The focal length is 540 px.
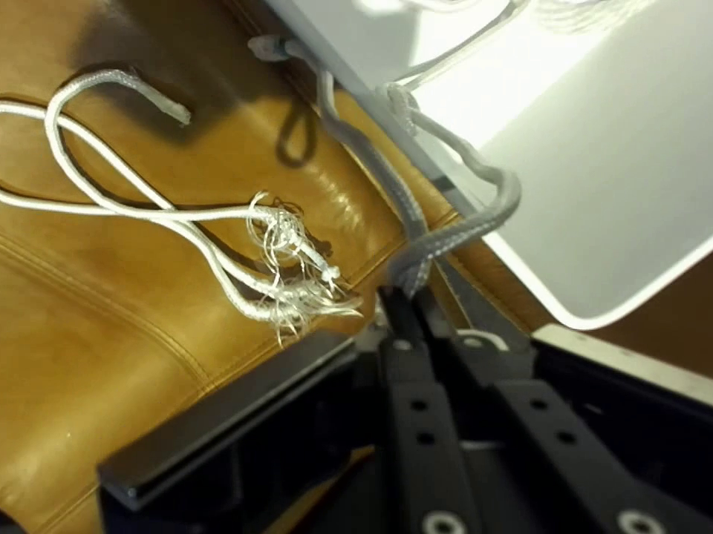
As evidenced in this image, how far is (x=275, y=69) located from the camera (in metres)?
0.318

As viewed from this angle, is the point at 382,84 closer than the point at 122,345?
Yes

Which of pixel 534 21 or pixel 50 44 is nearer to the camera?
pixel 50 44

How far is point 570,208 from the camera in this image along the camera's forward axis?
0.306m

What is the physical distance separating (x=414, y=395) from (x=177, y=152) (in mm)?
277

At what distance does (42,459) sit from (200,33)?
1.173ft

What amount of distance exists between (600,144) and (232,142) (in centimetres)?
21.5

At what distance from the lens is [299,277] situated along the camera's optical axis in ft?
1.269

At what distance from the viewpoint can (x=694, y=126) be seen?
11.31 inches

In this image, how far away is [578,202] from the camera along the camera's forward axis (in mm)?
305

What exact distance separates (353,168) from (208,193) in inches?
3.86

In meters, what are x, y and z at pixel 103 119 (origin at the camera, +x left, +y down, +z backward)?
(0.147, -0.087, -0.307)

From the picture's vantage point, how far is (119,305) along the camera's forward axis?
1.257 ft

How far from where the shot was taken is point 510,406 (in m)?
0.099

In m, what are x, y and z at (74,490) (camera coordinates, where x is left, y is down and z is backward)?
(0.229, 0.183, -0.427)

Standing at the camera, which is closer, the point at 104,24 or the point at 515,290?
the point at 104,24

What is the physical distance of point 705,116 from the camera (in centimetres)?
28.7
